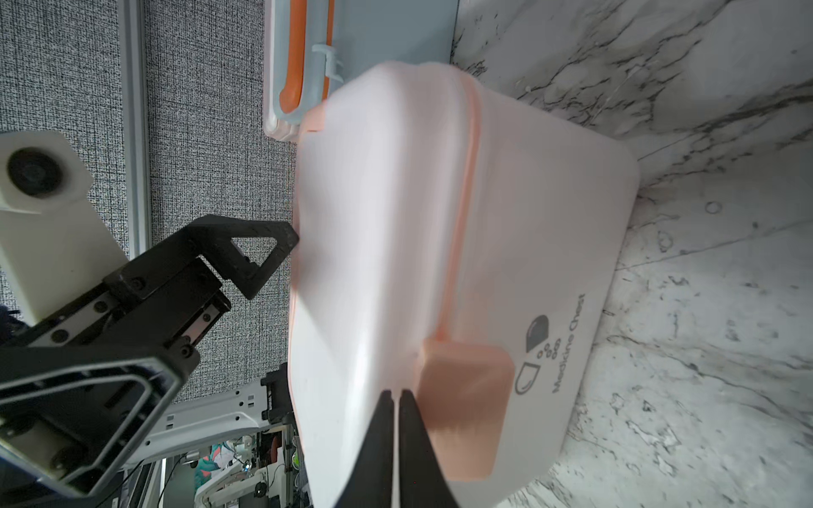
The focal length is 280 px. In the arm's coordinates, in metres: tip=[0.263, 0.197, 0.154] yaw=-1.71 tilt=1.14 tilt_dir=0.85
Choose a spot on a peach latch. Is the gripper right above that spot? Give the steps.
Peach latch: pixel (466, 404)
Spot straight below the gripper: (535, 371)
Offset right in the image ≈ 0.009 m (measured parallel to the ground, though from here the point appears left of the landing spot)
Offset up in the image ≈ 0.000 m
Image right, in the arm's axes = (cos(yaw), sin(yaw)) = (cos(-1.71), sin(-1.71)) = (-0.139, -0.990)
Image up, in the arm's axes = (-sin(yaw), cos(yaw)) = (0.990, -0.139)
Move = offset right × image right + offset up × image up = 0.009 × (-0.139, -0.990) + 0.000 × (0.990, -0.139) = (-0.001, -0.009) m
New position = tip + move = (0.263, 0.197) + (-0.001, -0.009) = (0.262, 0.188) m
Distance to move = √((-0.001)² + (-0.009)²) = 0.009 m
Lined up (within 0.02 m)? 0.009 < 0.02, so yes
